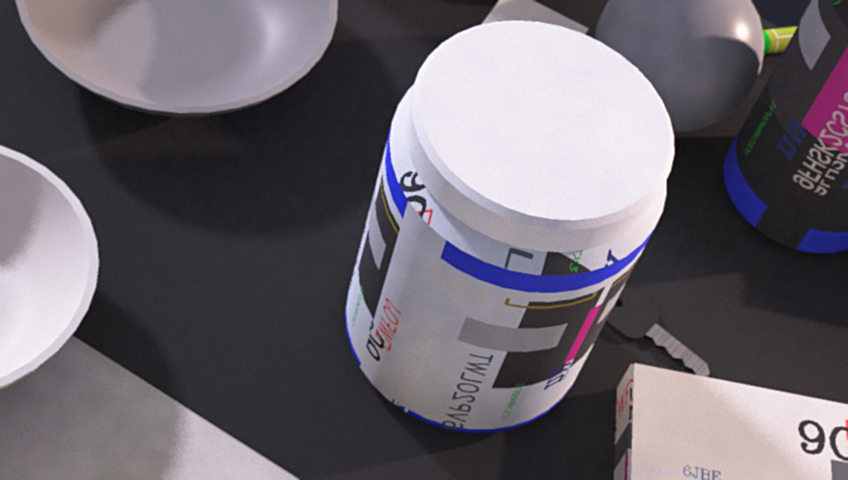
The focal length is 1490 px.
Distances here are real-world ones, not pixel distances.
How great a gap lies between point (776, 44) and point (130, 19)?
273 millimetres

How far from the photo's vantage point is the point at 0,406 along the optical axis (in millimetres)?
487

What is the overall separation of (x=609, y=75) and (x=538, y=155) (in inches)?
1.66

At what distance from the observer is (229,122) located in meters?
0.572

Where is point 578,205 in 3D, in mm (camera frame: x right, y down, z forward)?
(44, -10, 420)

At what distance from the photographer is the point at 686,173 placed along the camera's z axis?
60.0 cm

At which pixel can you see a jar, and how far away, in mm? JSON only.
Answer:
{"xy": [505, 223], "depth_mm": 417}

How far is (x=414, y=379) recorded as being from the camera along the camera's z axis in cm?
48.9

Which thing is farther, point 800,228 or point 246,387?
point 800,228

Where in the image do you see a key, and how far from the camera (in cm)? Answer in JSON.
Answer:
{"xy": [643, 324], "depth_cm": 54.9}

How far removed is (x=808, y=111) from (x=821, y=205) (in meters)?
0.043

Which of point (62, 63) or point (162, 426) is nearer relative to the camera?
point (162, 426)

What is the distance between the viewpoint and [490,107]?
1.429ft

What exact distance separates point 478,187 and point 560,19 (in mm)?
188

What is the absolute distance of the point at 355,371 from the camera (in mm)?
518

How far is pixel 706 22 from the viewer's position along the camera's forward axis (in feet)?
1.837

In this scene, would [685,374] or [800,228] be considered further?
[800,228]

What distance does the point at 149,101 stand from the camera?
560 millimetres

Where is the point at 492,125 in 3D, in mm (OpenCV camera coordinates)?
(20, -33, 432)
